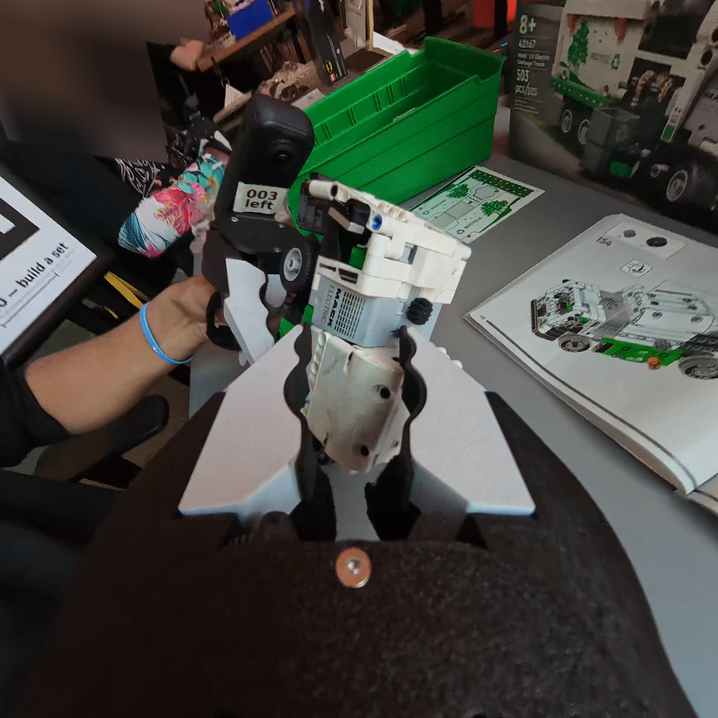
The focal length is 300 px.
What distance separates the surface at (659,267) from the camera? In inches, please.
That's 9.9 inches.
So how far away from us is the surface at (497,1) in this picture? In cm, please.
The camera is 221.9 centimetres from the surface at (497,1).
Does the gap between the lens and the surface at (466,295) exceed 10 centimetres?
Yes
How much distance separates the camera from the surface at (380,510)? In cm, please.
22.9 centimetres or so.
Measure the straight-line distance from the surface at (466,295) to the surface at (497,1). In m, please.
Estimated: 3.327 metres.
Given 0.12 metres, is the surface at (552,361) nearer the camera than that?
No
